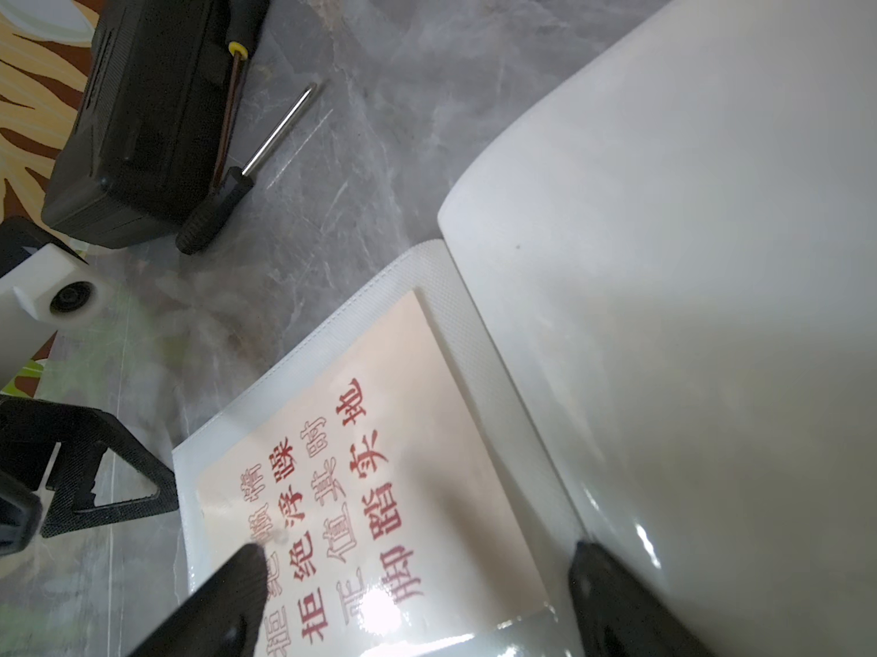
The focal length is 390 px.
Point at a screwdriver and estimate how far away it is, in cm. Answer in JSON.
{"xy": [216, 207], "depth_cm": 20.6}
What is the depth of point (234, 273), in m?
0.194
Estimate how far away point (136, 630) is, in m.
0.199
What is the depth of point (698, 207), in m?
0.079
